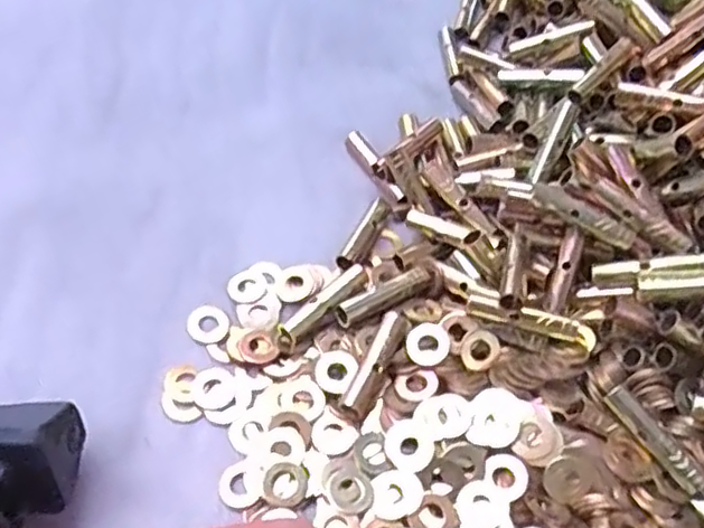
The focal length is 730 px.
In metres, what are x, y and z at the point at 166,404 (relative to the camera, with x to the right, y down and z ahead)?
(-0.069, 0.053, 0.272)

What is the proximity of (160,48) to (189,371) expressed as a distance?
0.170 m

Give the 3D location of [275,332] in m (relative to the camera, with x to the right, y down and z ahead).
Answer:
(-0.031, 0.028, 0.293)

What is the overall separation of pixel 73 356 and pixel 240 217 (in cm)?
9.2

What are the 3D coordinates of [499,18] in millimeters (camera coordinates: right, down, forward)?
(86, -143, 424)

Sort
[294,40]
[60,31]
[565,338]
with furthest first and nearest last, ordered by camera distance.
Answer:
[294,40], [60,31], [565,338]

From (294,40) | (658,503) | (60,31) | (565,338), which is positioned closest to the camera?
(658,503)

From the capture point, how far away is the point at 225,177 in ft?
1.081

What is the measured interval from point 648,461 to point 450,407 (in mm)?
72

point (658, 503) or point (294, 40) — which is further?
point (294, 40)

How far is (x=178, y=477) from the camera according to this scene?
0.258 m

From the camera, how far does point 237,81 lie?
1.193ft

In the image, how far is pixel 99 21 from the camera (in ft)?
1.170

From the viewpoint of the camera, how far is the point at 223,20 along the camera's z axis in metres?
0.381

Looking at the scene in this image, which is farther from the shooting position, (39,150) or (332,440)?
(39,150)

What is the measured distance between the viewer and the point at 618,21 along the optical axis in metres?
0.365

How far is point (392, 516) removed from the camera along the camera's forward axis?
0.253 meters

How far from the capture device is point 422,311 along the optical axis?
0.305 m

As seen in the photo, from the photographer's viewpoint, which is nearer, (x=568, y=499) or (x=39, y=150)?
(x=568, y=499)

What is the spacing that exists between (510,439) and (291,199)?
143 mm

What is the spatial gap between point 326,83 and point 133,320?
16.6 centimetres

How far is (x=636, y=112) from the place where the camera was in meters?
0.324

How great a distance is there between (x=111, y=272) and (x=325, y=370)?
0.095 meters
